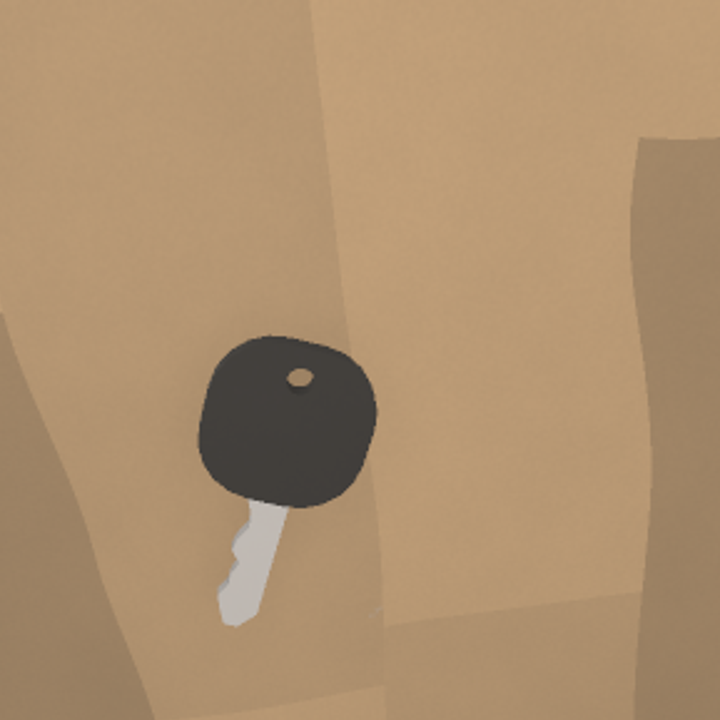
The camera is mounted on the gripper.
Estimate depth: the surface at column 56, row 711. Give it in cm. Just the number. 15.8
Could you estimate how far the key at column 280, row 447 is from the camera (cm)? Just the number. 14.2
Guess how far the surface at column 11, row 509 is from the lens. Give it in cm. Just the number. 14.5
